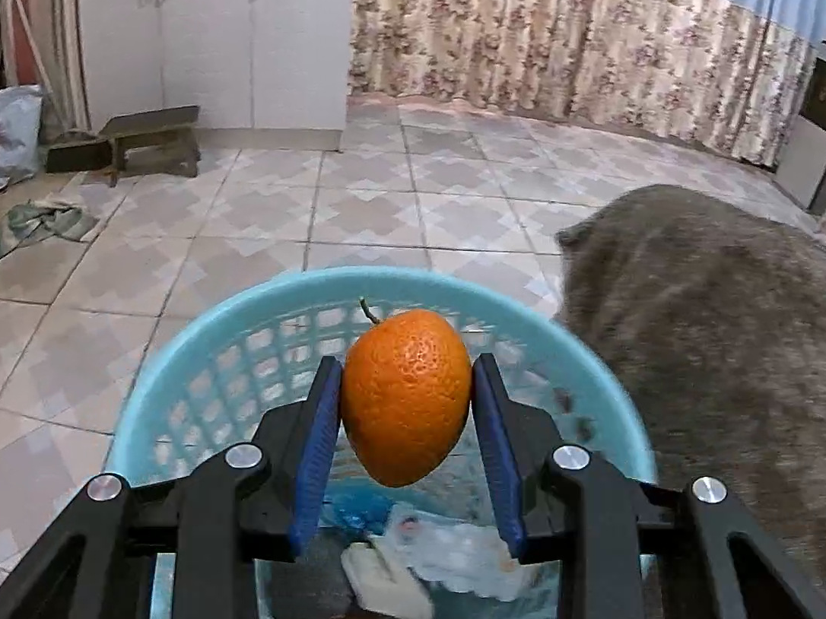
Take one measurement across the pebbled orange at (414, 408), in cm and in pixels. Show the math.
True size ≈ 3.8 cm
Edge pixels: (372, 327), (442, 460)
Apparent size = √((442 − 372)² + (460 − 327)²) = 150 px
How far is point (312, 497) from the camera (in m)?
0.076
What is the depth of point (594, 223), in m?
0.511
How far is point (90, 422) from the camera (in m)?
0.666
